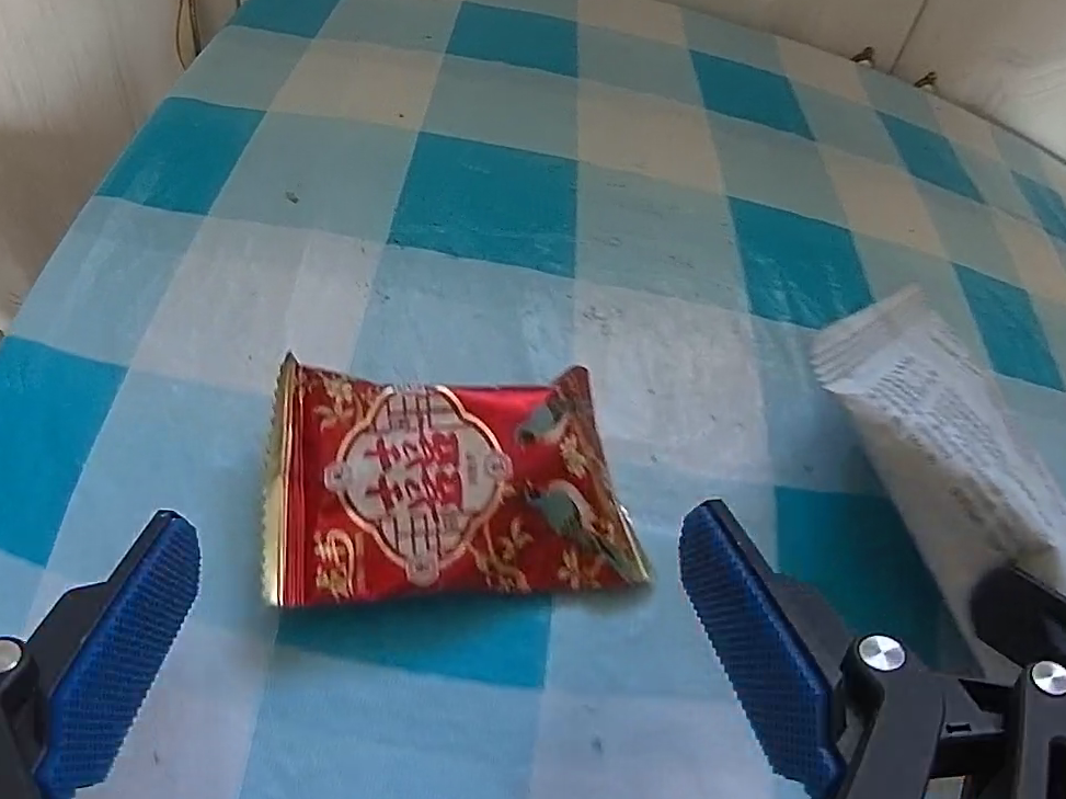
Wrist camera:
Passing an item from the spot of the white packet near <974, 495> to the spot of the small red packet near <396, 490>, which image direction does it move: left or right?
A: left
B: right
A
To place a cup beside the small red packet near <396, 490> on the side away from the white packet near <974, 495>, should it go right or left of the small red packet near <396, 490> in the image?
A: right
B: left
B
